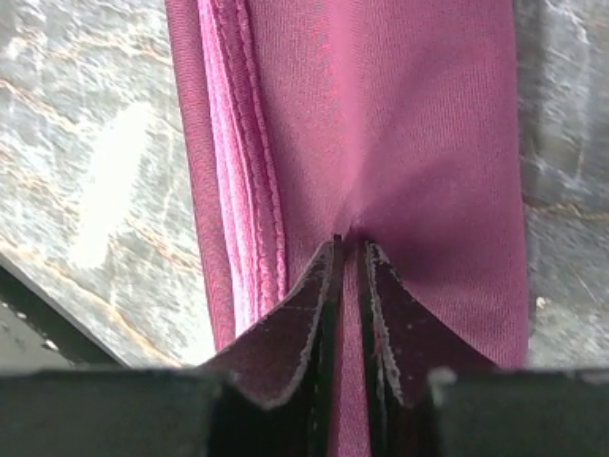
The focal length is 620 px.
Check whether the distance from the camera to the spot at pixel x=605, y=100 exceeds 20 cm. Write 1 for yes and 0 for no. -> 0
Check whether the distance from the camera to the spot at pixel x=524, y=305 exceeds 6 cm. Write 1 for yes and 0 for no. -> 1
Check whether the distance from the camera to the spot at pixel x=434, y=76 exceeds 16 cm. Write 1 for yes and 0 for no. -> 0
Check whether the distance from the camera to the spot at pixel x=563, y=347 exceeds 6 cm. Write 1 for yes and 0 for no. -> 1
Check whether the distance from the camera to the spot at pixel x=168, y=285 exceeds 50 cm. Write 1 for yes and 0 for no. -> 0
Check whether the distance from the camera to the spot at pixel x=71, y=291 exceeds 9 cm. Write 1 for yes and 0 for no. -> 1
